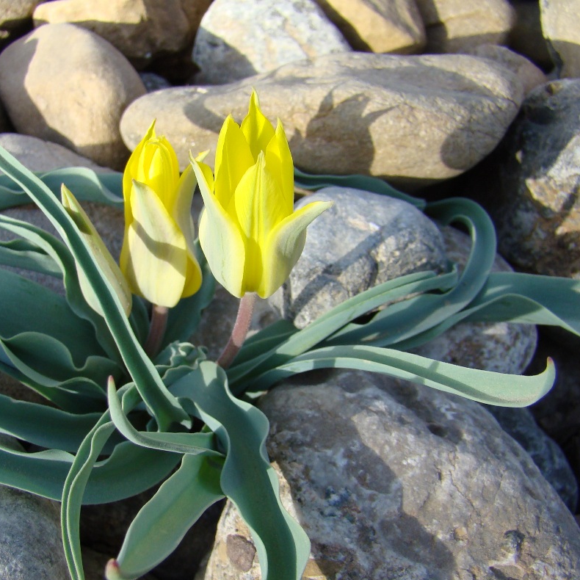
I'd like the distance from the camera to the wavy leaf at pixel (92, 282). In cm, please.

Approx. 25.9cm

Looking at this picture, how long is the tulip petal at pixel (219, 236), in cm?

Approx. 3.9cm

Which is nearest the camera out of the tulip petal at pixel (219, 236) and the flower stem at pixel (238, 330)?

The tulip petal

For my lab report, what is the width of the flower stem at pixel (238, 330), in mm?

Approx. 4mm

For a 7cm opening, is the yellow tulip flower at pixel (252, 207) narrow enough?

Yes

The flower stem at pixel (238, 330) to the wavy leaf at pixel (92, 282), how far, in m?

Approx. 0.049m

